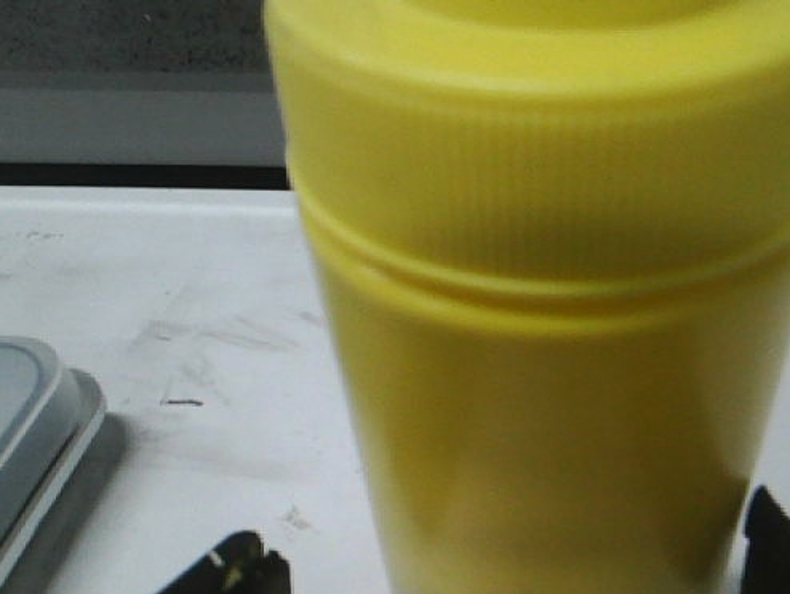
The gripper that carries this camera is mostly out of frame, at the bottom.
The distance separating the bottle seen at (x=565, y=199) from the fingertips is 2.4 in.
